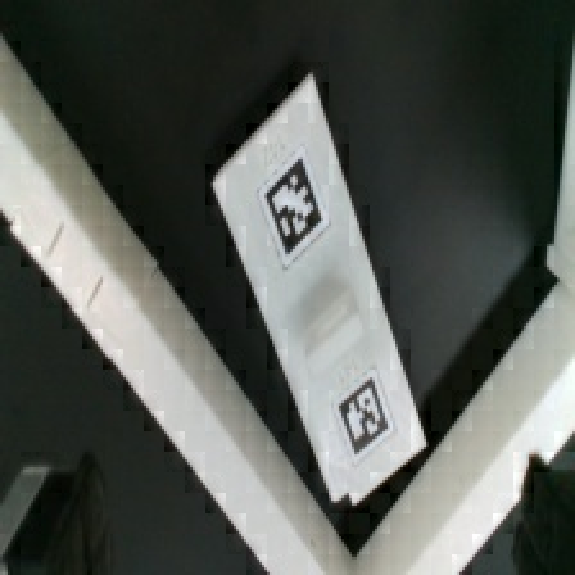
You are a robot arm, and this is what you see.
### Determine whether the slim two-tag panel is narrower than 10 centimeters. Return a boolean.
true

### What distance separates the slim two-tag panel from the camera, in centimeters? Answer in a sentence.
It's about 19.9 centimeters away.

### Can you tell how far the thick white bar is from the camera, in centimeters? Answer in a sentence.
The thick white bar sits about 17.9 centimeters away.

